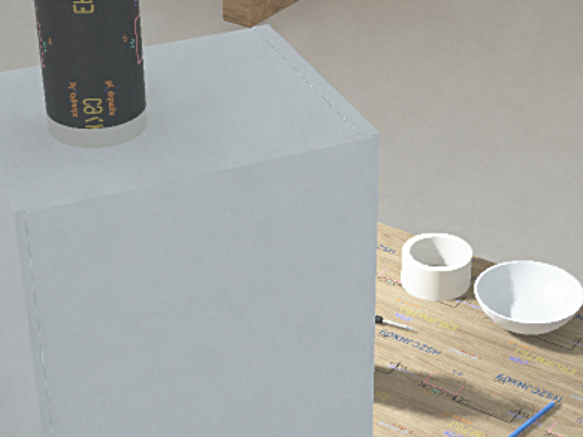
Q1. does the bowl located at (528,297) exceed 90 centimeters in distance from the camera
A. Yes B. No
A1. A

Q2. Guess how far the surface at (479,398) is from the lens.
A. 171.3 centimeters B. 92.9 centimeters C. 582.9 centimeters D. 316.0 centimeters
A2. A

Q3. how far is it the bowl located at (528,297) to the bottle located at (87,17)
A. 106.5 centimeters B. 165.8 centimeters C. 68.4 centimeters
A3. A

Q4. How far away from the viewer does the bottle located at (87,17) sit?
A. 176.2 centimeters B. 94.7 centimeters
A4. B

